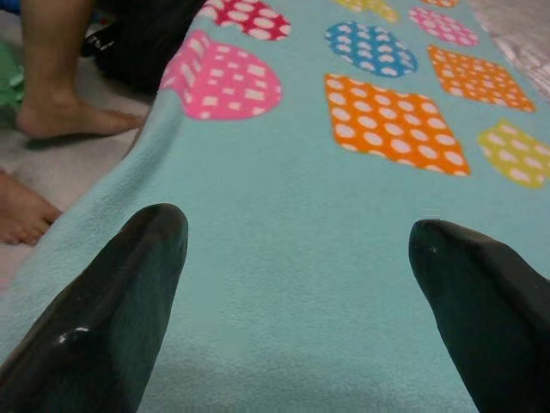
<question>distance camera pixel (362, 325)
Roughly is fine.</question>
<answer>Approx. 20 centimetres</answer>
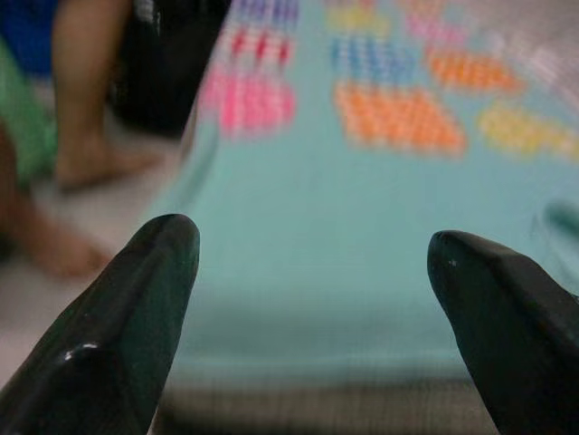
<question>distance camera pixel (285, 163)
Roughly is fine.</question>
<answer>Approx. 34 centimetres</answer>
